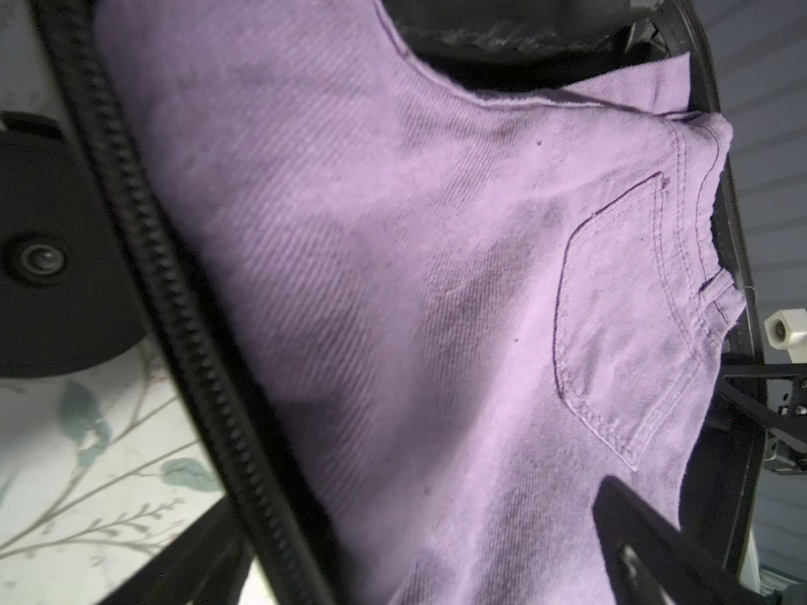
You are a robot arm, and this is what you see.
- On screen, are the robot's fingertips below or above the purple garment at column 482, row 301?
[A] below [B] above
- [A] below
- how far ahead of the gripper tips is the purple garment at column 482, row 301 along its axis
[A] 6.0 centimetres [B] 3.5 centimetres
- [A] 6.0 centimetres
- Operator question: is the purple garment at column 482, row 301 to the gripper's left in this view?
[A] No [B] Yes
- [A] No
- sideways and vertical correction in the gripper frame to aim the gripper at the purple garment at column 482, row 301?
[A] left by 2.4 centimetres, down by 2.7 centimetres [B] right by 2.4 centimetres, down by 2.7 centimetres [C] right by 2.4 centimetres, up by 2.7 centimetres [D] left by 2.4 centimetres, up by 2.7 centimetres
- [C] right by 2.4 centimetres, up by 2.7 centimetres
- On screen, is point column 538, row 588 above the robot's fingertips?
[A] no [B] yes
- [A] no
